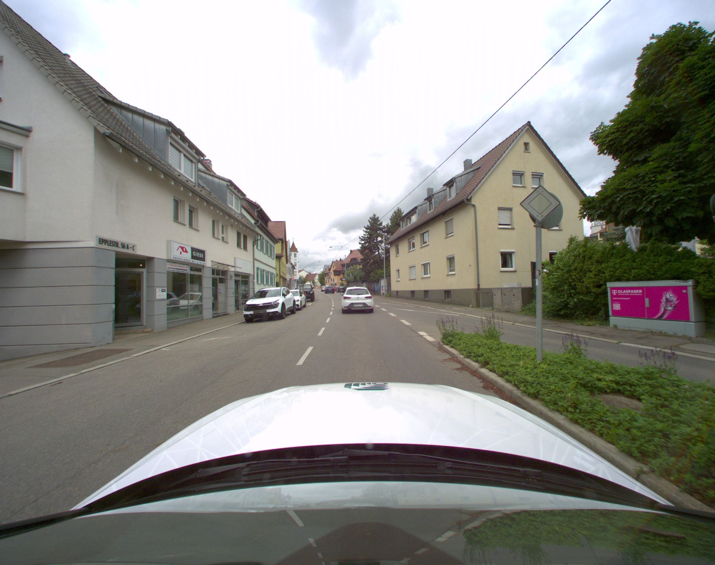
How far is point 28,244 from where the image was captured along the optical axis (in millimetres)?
7860

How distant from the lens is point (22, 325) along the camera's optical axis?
7.80 metres

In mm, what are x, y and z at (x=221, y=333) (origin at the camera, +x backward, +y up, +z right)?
(-10009, -1932, -5269)

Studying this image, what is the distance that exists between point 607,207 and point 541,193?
7.65 m

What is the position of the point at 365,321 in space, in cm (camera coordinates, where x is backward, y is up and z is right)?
(-1109, -165, 13)

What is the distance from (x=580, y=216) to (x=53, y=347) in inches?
719

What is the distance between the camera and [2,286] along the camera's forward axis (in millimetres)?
7834

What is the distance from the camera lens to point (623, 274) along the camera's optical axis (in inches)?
342

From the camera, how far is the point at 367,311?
50.3 ft

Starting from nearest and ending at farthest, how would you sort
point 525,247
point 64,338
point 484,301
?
point 64,338, point 484,301, point 525,247

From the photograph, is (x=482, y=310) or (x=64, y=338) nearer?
(x=64, y=338)

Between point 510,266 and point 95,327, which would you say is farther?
point 510,266

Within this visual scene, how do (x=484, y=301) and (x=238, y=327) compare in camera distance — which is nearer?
(x=238, y=327)

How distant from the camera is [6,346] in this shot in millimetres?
7756

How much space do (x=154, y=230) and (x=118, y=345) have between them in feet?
15.2

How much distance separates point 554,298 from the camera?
10.9m

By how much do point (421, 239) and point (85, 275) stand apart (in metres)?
22.3

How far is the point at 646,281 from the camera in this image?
8072mm

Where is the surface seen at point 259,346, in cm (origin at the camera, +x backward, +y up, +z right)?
(-707, -170, -272)

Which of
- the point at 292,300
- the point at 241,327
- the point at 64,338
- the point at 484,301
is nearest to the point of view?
the point at 64,338

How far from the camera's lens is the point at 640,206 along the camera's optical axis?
8131mm

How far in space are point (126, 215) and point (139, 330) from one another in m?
4.13

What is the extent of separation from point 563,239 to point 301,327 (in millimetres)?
19122
